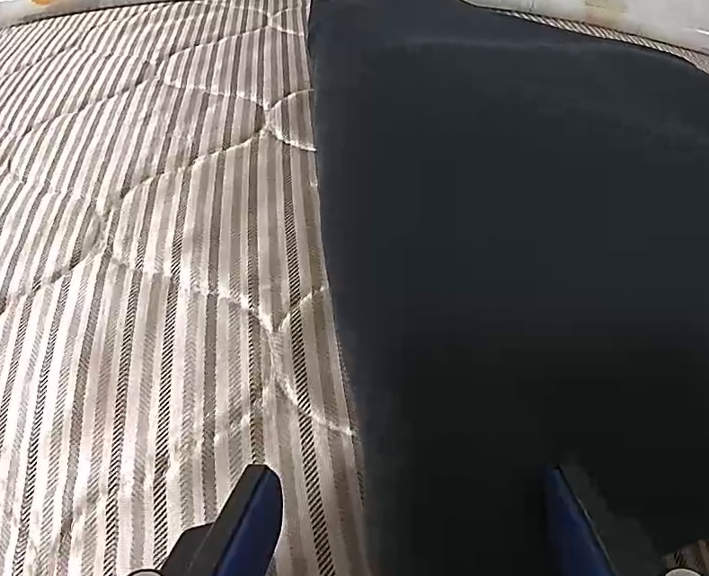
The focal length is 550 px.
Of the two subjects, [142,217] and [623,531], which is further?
[142,217]

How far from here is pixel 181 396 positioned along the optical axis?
6.90 inches

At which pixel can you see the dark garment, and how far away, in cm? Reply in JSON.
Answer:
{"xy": [584, 269], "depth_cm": 16.2}

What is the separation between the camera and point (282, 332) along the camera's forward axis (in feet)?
0.64

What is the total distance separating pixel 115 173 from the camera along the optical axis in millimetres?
251

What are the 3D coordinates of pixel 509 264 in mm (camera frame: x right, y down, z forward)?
(46, -7, 162)

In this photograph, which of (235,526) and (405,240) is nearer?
(235,526)

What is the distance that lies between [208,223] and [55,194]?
8.7 cm

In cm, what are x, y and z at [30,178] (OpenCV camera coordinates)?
(-16.9, -5.9, 24.9)

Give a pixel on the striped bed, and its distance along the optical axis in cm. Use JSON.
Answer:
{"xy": [63, 341], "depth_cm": 18.6}

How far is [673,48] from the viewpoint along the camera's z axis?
46.9cm

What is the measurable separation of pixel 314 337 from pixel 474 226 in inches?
2.66

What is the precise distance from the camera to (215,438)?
166 mm

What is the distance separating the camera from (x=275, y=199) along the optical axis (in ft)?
0.80

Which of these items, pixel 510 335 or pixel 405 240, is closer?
pixel 510 335

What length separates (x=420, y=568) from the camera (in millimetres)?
114

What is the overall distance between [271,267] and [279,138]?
9.2 cm

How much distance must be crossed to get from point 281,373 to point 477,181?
9.2cm

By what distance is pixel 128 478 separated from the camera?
0.15 metres
